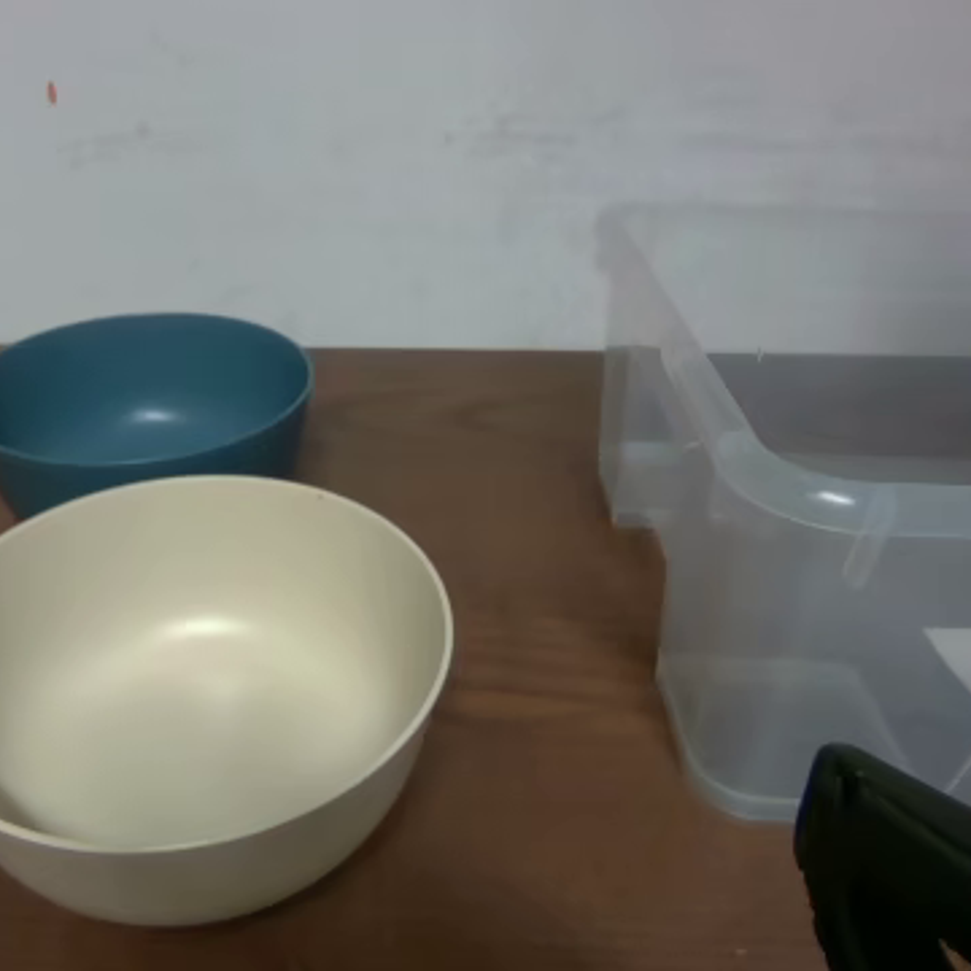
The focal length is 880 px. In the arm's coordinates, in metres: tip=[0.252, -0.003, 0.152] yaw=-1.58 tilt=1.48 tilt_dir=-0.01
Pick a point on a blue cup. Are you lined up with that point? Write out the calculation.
Blue cup: pixel (152, 395)
Where the gripper would land if it went straight down: below the picture
Gap right in the picture ≈ -0.117 m
Gap up in the picture ≈ 0.384 m
Picture right, in the arm's axes = (cos(yaw), sin(yaw)) = (cos(-1.58), sin(-1.58)) = (-0.009, -1.000)
Picture up, in the arm's axes = (-sin(yaw), cos(yaw)) = (1.000, -0.009)
Move = gap right · picture right + gap up · picture up = -0.117 · (-0.009, -1.000) + 0.384 · (1.000, -0.009) = (0.385, 0.114) m
Goal = tip + move = (0.252, -0.003) + (0.385, 0.114) = (0.637, 0.111) m
Length of the move = √(0.385² + 0.114²) = 0.402 m
Lined up (within 0.02 m)? 0.402 ≥ 0.02, so no
